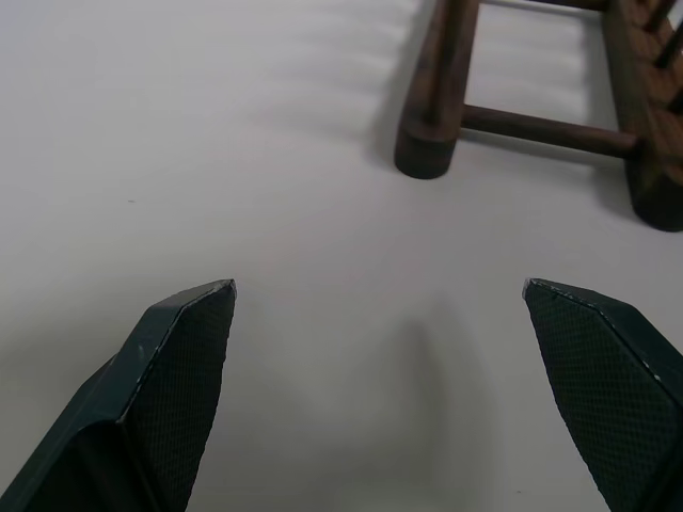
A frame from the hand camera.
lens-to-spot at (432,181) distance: 16 centimetres.
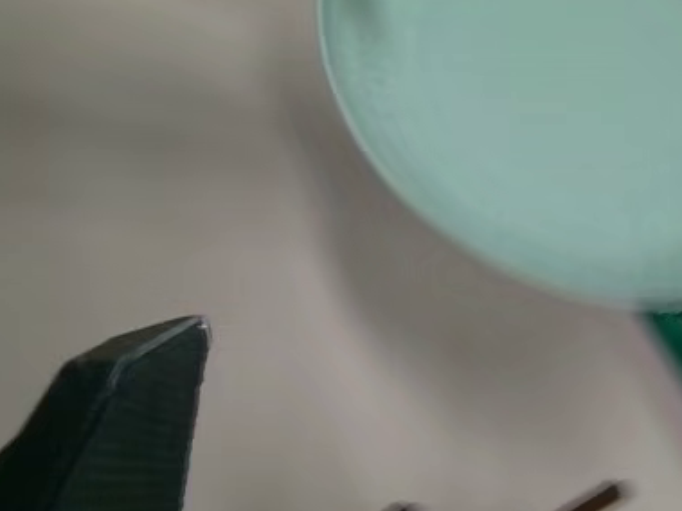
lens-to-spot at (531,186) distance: 26 centimetres.
